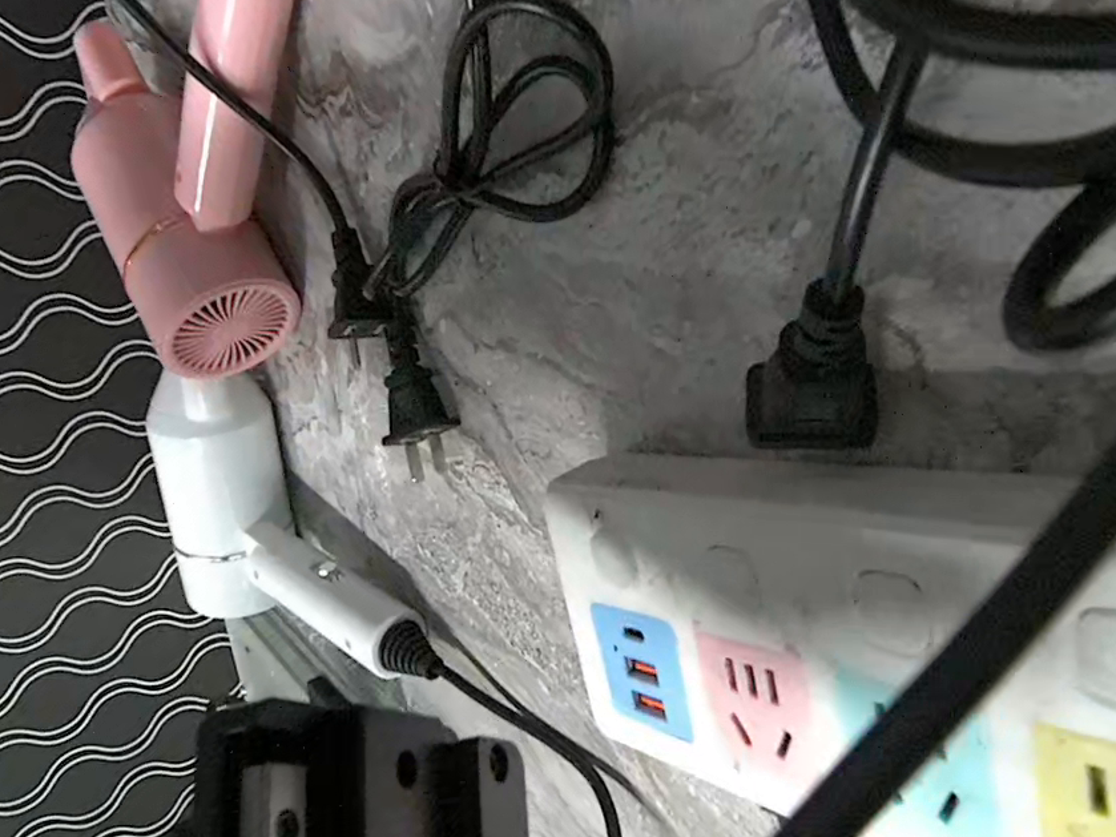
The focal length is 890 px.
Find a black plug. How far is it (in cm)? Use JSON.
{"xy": [812, 390], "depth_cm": 19.4}
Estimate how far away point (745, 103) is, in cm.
19.8
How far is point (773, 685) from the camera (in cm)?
20.5
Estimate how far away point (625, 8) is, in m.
0.216
